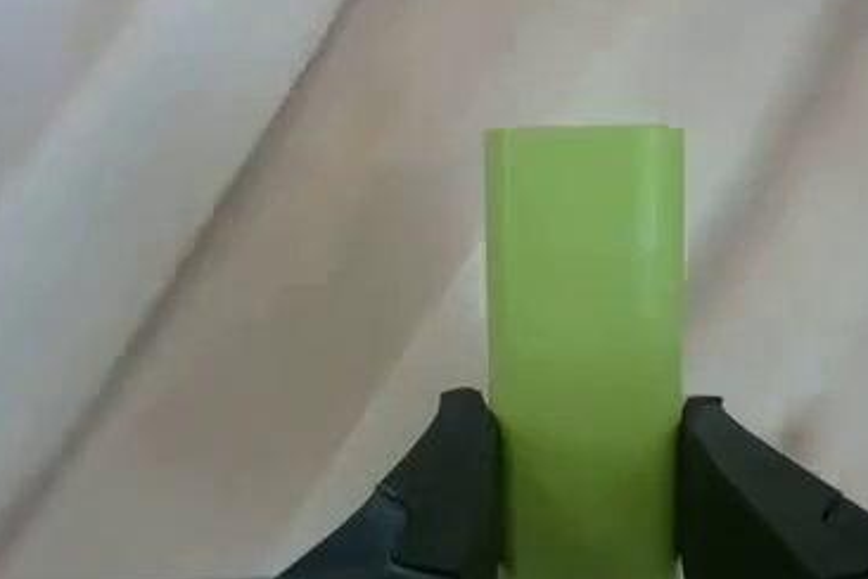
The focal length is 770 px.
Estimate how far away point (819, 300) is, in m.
0.19
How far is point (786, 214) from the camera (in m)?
0.19
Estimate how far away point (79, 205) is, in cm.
15.9
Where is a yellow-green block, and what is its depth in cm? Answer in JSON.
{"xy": [582, 181], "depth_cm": 9.7}
